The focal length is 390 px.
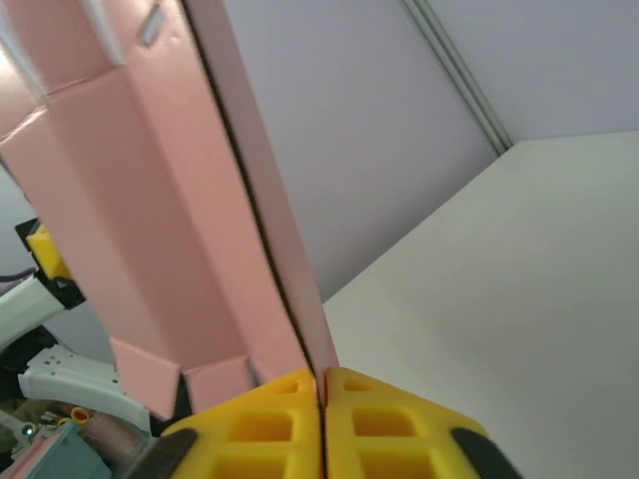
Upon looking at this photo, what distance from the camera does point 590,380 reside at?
0.328 meters

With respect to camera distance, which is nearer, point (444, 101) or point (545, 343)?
point (545, 343)

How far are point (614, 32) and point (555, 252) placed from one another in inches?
11.86

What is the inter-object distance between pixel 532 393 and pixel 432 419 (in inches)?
13.90

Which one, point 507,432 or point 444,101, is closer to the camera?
point 507,432

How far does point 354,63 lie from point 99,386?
2.371ft

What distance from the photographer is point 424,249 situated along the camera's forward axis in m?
0.726

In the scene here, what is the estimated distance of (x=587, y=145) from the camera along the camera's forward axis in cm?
63.8

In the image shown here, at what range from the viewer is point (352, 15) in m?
0.762

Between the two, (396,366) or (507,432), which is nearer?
(507,432)

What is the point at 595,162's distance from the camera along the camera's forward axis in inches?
23.05

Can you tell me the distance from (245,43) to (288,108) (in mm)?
143

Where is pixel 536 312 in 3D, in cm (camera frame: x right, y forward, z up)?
(23.7, 42.7, -8.1)

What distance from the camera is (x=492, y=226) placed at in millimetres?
633

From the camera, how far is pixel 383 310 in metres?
0.647

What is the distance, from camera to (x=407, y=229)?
0.876 m

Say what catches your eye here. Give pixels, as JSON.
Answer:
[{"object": "pink card", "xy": [171, 200]}]

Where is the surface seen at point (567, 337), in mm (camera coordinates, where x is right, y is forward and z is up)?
(239, 375, -96)
